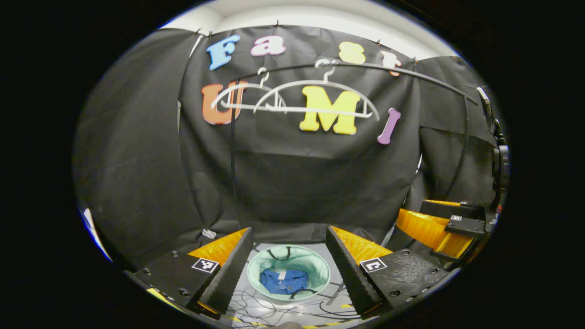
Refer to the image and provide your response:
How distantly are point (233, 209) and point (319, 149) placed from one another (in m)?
0.76

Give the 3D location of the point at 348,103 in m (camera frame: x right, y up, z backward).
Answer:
(0.306, 0.397, -0.693)

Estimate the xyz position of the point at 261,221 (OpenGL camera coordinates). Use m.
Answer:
(-0.230, -0.455, -0.991)

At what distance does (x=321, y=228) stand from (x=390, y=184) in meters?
0.61

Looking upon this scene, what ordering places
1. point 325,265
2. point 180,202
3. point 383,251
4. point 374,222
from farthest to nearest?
point 374,222 > point 180,202 > point 325,265 > point 383,251

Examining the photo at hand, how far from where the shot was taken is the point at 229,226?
954mm

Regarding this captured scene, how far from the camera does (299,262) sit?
559 mm

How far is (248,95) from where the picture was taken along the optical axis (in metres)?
0.70

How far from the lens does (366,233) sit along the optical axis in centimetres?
93.2

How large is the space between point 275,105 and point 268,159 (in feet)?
1.12

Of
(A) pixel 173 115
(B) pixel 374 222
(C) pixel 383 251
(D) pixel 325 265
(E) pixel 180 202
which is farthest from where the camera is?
(B) pixel 374 222

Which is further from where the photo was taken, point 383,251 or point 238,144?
point 238,144

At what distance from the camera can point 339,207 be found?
928 mm

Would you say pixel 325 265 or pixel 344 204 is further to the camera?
pixel 344 204

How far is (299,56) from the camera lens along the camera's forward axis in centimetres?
61.3

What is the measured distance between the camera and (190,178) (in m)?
0.83

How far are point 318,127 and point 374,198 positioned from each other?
66.6cm

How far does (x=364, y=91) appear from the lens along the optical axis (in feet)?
2.19

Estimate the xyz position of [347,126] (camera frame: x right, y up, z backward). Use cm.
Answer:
(30.6, 25.9, -74.1)

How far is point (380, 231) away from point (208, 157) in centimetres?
141.4

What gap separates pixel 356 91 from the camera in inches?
26.17

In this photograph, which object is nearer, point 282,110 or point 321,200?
point 282,110

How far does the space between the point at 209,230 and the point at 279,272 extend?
2.303 ft
